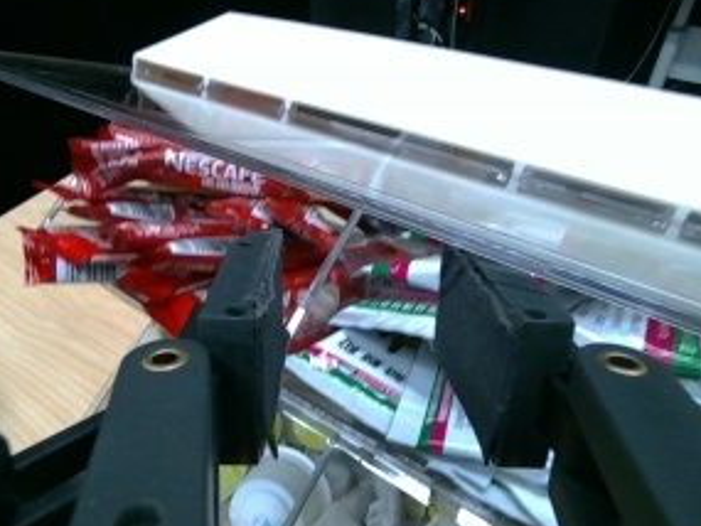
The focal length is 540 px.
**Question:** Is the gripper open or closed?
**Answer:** The gripper is open, with a gap between its two jaws.

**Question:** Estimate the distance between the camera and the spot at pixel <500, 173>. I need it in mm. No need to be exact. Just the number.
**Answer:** 157

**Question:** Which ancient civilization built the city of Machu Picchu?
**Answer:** Machu Picchu was built by the Inca.

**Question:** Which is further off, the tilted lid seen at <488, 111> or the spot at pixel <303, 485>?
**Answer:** spot at pixel <303, 485>

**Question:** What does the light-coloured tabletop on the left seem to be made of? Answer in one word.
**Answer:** Wood

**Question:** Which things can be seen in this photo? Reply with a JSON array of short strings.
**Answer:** ["black gripper jaws", "red sachets", "white sachets with green and pink stripes", "clear plastic organizer", "white box-like object", "tabletop"]

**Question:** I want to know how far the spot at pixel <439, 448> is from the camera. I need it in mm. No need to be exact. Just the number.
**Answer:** 144

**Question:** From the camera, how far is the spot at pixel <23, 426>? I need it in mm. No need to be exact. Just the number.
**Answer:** 382

